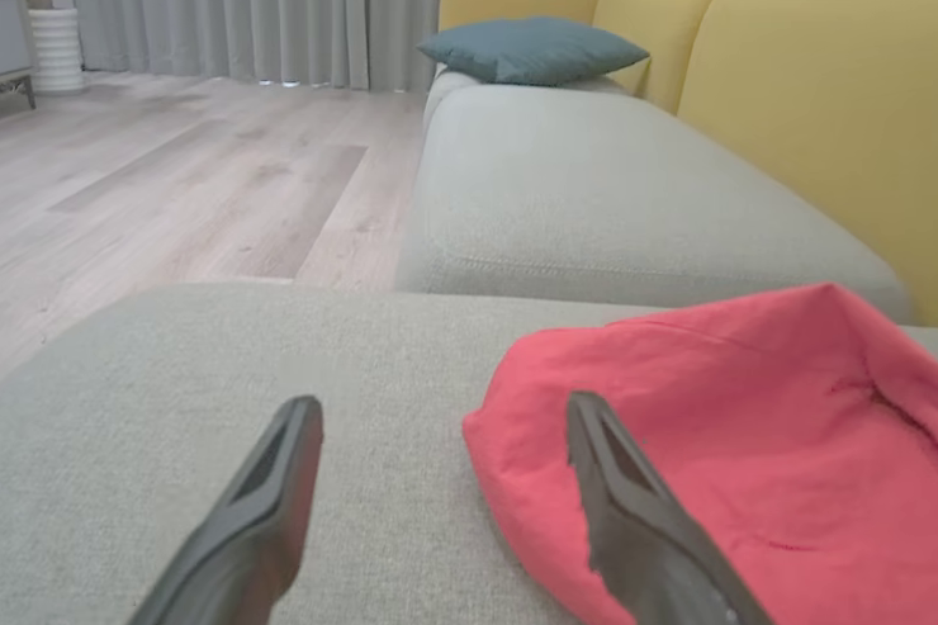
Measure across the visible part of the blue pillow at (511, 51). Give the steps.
Real size: about 62.1 cm
Edge pixels: (421, 51), (645, 51)
Size in pixels = 645 - 421 = 224 px
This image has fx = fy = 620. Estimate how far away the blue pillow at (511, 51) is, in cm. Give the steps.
Distance from the camera = focal length * real size / size in pixels = 620 * 62.1 / 224 = 171.9 cm
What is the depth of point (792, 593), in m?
0.199
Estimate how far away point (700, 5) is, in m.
1.456
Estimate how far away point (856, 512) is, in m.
0.224
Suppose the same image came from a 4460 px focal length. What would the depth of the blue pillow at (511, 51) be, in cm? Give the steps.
Distance from the camera = focal length * real size / size in pixels = 4460 * 62.1 / 224 = 1236.5 cm
